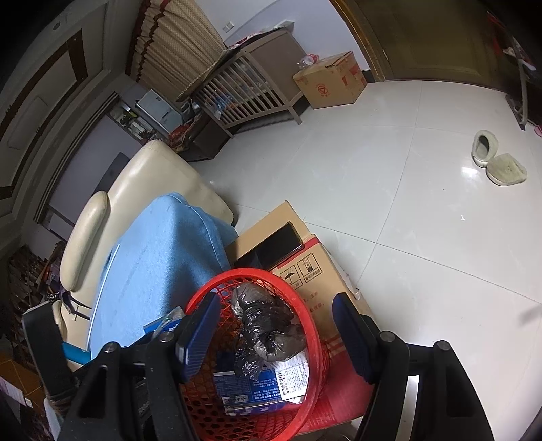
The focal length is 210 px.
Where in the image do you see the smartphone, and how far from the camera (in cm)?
(271, 248), 42.8 cm

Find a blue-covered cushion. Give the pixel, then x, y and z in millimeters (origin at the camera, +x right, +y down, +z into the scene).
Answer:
(163,258), at (-191, 33, 323)

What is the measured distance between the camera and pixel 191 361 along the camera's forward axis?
2.79 inches

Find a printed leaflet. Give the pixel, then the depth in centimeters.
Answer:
(295, 377), 21.3 centimeters

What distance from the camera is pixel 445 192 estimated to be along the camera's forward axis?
0.631m

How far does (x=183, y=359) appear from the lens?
0.219 ft

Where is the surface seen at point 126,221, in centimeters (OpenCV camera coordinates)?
(-67.2, -8.0, 77.4)

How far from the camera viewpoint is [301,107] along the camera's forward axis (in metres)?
1.714

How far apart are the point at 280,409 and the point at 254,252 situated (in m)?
0.314

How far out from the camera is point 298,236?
410 mm

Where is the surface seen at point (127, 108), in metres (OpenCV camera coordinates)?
(-3.236, -2.896, 3.073)

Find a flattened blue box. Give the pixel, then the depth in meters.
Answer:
[237, 387], 0.218 meters

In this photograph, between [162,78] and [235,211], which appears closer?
[235,211]

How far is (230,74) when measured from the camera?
1367 millimetres

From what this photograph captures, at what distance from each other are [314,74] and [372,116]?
0.581 meters

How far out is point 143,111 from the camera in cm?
311.7

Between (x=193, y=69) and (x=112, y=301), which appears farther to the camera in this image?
(x=193, y=69)

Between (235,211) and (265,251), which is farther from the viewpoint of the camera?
(235,211)

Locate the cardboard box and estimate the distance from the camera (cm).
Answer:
(315, 275), 35.3 cm

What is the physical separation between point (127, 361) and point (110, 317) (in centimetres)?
52.7

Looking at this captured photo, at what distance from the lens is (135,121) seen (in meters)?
3.351

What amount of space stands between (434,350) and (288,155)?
1.531 m
